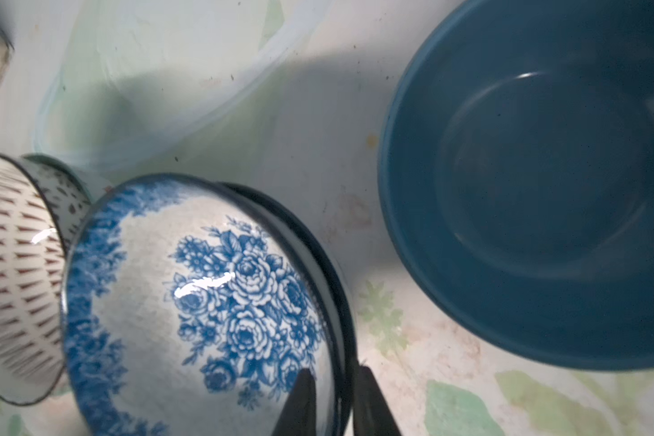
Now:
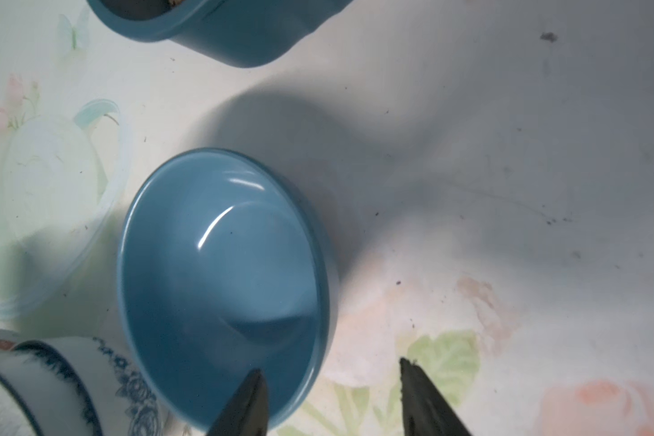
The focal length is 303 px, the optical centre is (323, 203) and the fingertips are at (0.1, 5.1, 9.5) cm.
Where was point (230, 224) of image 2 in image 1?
[502, 103]
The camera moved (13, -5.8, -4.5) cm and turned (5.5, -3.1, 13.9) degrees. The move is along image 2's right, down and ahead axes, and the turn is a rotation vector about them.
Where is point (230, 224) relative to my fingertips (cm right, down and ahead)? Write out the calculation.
Match in image 1: (502, 103)
Lens distortion: small
With the camera's turn undone = (502, 103) rotated by (-5.5, 3.1, -13.9) degrees = (492, 90)
Parallax in x = 492 − 230 = 262 px
Pixels from centre = 492 − 323 = 169 px
Depth = (focal length × move right − pixels from centre × move ahead) / parallax = (303 × 13 − 169 × (-4.5)) / 262 = (3939 − (-760.5)) / 262 = 4699.5 / 262 = 17.9 cm
Right of the camera = (x − centre x) × depth / focal length = (230 − 323) × 17.9 / 303 = -5.5 cm
Down from the camera = (y − centre y) × depth / focal length = (224 − 203) × 17.9 / 303 = 1.2 cm
From the fingertips = (right, down, depth) − fingertips = (-5.5, 1.2, 17.9) − (0.1, 5.1, 9.5) = (-5.6, -3.9, 8.4) cm
Between the fingers? no
